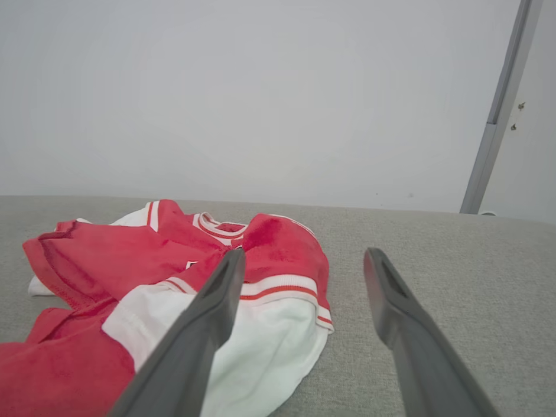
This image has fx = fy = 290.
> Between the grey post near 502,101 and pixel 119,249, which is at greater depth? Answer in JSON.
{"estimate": "grey post near 502,101"}
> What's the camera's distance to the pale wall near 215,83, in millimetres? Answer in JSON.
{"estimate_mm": 498}
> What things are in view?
Clothing, grey surface, pale wall, metal post, gripper fingers
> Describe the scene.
A crumpled red and white piece of clothing lies on a flat grey surface. Behind it is a plain pale wall with a grey metal post at the right. Two dark gripper fingers reach in from the bottom of the view.
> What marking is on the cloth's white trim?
Red stripes
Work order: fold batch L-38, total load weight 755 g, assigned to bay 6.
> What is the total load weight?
The total load weight is 755 g.
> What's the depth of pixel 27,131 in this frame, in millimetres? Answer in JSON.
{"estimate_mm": 589}
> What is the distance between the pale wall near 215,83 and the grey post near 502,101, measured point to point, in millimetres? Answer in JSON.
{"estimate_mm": 506}
